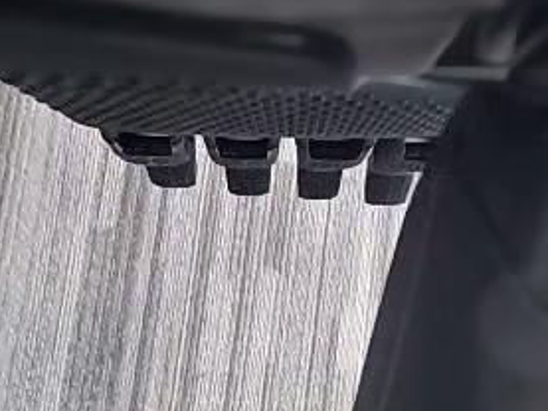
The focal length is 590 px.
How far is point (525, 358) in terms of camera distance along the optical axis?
0.132 ft

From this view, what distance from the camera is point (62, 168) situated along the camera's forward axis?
1.922 feet

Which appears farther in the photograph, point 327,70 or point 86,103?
point 86,103

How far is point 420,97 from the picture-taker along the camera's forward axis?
65 mm

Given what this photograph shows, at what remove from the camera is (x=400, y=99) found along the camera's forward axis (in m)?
0.07

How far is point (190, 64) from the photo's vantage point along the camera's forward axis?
59mm

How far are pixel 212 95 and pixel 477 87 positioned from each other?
29 mm

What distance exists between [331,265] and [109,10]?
65.4cm

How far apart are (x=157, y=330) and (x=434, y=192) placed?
58.3 centimetres

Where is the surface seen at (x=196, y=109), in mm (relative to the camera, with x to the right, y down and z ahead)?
(-10, -12, 77)

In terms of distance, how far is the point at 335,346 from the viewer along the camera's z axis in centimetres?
68.9

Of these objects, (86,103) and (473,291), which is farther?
(86,103)

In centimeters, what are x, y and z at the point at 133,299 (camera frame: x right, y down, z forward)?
(-14.3, 9.7, 59.9)

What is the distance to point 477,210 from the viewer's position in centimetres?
4.8

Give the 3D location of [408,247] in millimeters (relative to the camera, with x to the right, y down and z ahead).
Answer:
(13, 4, 57)

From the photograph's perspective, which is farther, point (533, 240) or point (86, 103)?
point (86, 103)

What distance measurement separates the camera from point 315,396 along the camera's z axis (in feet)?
2.20

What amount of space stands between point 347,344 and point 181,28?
0.67 m

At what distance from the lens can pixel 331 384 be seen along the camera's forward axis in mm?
682

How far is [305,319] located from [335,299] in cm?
4.6

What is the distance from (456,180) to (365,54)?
0.047 ft
